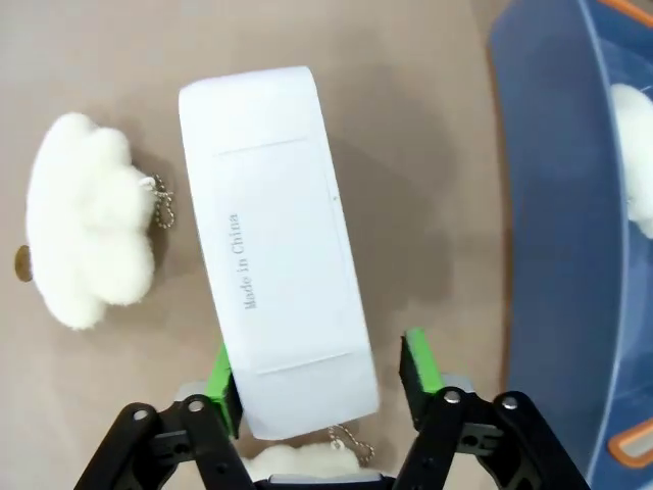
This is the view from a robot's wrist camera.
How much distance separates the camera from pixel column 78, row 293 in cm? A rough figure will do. About 15 centimeters.
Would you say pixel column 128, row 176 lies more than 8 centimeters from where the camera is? Yes.
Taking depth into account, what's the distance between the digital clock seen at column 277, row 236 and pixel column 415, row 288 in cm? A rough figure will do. About 10 centimeters.
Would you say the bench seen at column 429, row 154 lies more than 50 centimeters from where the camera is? No.
